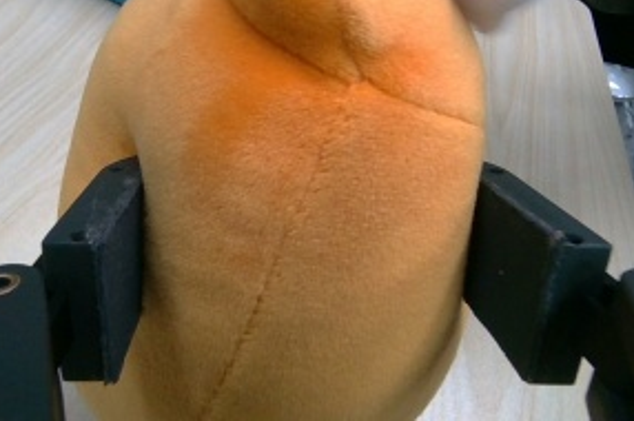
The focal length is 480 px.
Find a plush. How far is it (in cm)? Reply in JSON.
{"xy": [284, 83], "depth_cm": 7.2}
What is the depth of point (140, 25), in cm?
9.0
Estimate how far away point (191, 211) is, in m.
0.076
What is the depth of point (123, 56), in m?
0.090
